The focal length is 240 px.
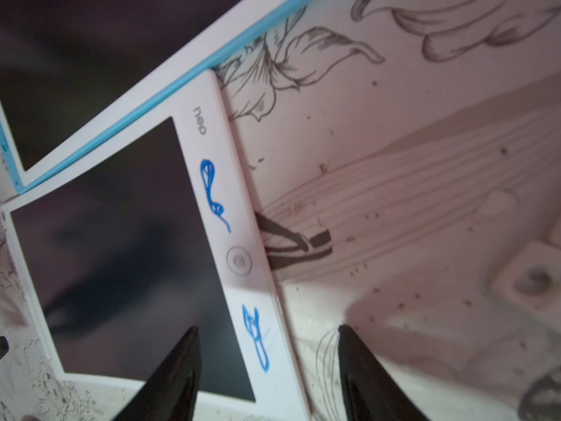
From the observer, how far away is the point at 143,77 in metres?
0.113

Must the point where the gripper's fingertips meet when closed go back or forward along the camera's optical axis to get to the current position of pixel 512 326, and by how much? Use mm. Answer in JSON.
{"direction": "back", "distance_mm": 17}

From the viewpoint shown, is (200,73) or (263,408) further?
(263,408)

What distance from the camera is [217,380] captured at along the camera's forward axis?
13.4 cm

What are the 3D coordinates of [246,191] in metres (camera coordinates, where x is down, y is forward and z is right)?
(-0.008, 0.105, -0.015)

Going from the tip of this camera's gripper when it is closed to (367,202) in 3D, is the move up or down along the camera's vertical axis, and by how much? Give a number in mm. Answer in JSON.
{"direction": "up", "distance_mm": 52}

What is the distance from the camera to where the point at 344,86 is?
83 millimetres

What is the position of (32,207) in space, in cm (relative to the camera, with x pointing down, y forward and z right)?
(-0.2, 18.1, -20.3)

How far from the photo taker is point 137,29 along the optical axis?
0.108m

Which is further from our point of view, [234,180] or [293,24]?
[234,180]

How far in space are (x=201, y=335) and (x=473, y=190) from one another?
139 mm

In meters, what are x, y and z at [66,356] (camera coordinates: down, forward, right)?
(0.124, 0.206, -0.195)

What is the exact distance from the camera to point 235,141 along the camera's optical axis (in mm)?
103

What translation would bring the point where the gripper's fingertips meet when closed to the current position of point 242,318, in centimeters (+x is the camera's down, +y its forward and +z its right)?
(0.1, 2.3, -1.5)

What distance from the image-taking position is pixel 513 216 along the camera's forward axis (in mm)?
74

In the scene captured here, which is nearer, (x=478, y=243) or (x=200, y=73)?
(x=478, y=243)

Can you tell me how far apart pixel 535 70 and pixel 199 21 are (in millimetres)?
113

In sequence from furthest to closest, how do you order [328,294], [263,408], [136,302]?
[136,302] > [263,408] > [328,294]

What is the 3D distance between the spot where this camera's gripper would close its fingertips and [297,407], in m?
0.047

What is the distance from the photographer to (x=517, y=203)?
0.238 feet

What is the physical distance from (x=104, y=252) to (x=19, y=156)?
0.344 ft

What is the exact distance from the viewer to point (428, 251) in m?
0.083

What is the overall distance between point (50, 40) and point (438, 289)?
23.2cm

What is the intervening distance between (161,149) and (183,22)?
2.12 inches

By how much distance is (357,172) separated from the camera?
0.285 feet

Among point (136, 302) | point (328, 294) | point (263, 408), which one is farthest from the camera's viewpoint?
point (136, 302)

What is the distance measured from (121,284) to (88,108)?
10.4 centimetres
